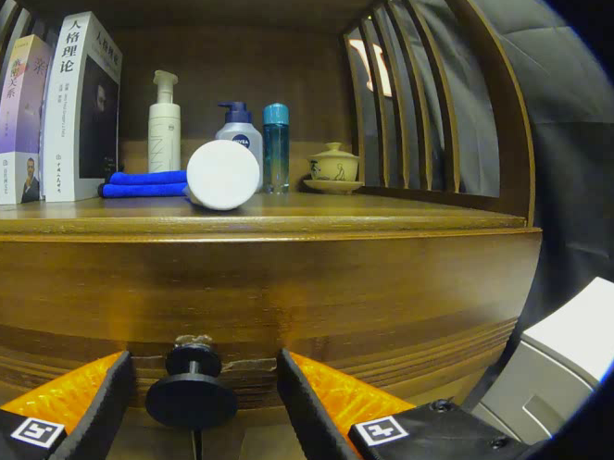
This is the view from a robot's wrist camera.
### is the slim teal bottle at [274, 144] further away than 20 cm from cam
Yes

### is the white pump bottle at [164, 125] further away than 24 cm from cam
Yes

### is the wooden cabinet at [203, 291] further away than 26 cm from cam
No

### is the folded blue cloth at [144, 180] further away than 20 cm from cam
Yes

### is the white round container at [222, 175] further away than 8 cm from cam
Yes

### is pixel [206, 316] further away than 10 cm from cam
Yes

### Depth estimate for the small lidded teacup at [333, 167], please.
42.1 cm

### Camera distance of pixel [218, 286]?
12.7 cm

